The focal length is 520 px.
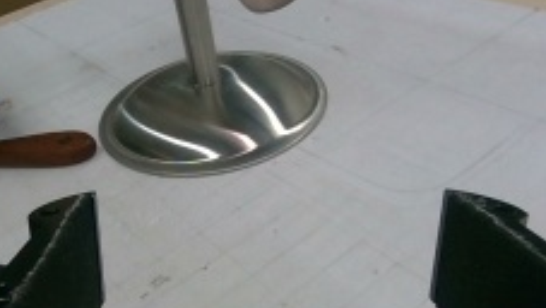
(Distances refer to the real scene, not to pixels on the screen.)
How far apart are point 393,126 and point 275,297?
0.136m

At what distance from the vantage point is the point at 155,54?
1.383 ft

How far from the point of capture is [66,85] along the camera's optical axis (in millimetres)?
394

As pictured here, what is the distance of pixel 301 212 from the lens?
25.5 cm

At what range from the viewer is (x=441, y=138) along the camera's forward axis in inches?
11.55

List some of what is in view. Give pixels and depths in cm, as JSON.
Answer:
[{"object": "white gridded mat", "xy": [378, 232], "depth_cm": 24.1}]

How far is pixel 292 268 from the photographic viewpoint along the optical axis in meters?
0.227

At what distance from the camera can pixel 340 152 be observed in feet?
0.956

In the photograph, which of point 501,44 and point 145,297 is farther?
point 501,44

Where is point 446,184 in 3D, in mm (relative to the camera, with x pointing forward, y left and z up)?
(263, -83, -15)

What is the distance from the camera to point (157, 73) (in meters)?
0.386

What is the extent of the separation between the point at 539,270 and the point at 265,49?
345mm

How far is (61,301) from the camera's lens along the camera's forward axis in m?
0.078

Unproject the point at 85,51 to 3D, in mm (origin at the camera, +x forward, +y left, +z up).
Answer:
(443, 161, 88)

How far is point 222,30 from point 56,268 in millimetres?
386

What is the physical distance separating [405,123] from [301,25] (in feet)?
0.528

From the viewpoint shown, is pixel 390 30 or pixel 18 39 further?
pixel 18 39

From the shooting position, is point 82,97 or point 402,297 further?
point 82,97
